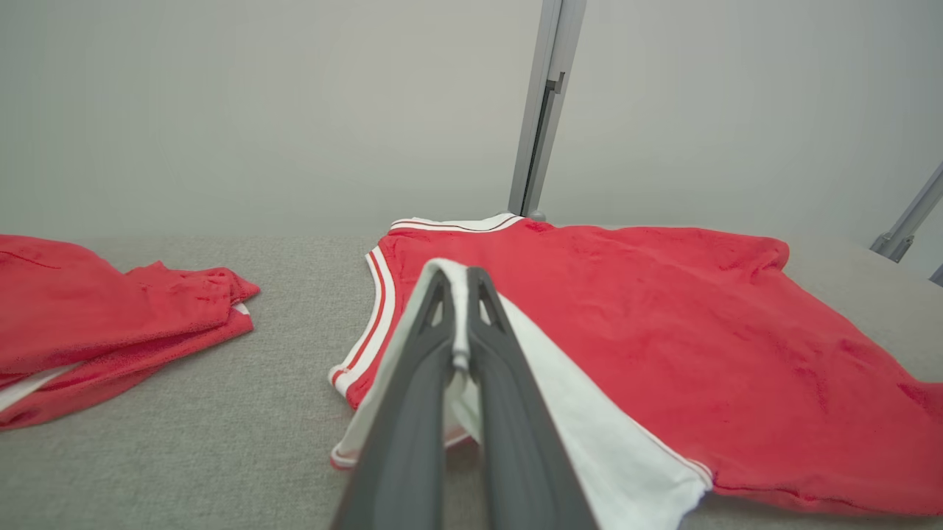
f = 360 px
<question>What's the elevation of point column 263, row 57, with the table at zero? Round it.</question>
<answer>5 inches</answer>
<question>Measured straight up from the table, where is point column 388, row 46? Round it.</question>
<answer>6 inches</answer>
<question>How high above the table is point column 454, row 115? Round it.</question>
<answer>2 inches</answer>
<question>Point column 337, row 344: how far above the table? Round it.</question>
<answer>0 inches</answer>
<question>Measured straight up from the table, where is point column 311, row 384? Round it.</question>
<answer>0 inches</answer>
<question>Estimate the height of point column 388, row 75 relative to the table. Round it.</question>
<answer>4 inches</answer>
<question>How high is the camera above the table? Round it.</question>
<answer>8 inches</answer>
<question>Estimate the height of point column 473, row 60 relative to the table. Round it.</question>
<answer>6 inches</answer>
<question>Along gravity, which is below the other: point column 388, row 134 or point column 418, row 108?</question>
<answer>Point column 388, row 134</answer>
